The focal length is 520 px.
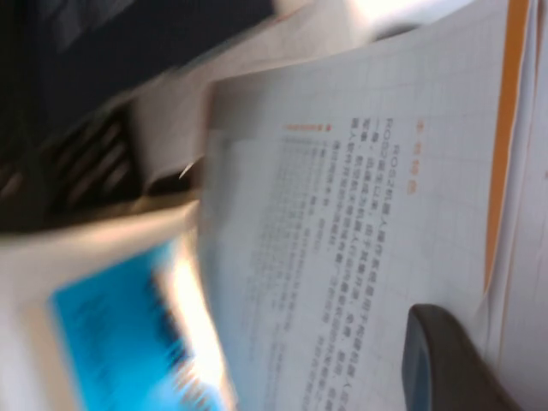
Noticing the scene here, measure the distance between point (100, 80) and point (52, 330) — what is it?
0.135 metres

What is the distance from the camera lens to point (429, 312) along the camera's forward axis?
10.6 centimetres

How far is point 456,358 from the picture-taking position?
0.087m

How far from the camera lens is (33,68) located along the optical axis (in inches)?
10.87

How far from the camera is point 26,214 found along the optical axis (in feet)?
0.991

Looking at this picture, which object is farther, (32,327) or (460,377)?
(32,327)

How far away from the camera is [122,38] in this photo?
0.241 meters

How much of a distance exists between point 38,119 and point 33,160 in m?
0.028

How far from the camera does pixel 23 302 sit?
0.276m

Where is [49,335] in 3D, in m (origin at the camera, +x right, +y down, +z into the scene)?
(-0.118, 0.066, 0.279)

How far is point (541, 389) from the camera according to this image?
0.097 m

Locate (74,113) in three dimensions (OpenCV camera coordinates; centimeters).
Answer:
(-10.1, -5.1, 26.9)

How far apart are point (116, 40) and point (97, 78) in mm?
22

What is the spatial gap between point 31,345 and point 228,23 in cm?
19.3

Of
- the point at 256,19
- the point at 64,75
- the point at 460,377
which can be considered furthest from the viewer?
the point at 64,75

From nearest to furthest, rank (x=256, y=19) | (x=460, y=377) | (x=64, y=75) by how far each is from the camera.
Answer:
1. (x=460, y=377)
2. (x=256, y=19)
3. (x=64, y=75)

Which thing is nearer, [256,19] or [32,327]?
[256,19]

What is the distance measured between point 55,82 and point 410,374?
236mm

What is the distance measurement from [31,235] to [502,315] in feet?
0.885

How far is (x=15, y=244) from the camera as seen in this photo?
28.9cm

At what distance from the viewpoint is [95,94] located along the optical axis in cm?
25.8

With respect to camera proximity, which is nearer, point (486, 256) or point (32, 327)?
point (486, 256)

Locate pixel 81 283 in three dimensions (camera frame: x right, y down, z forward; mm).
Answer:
(-110, 42, 302)
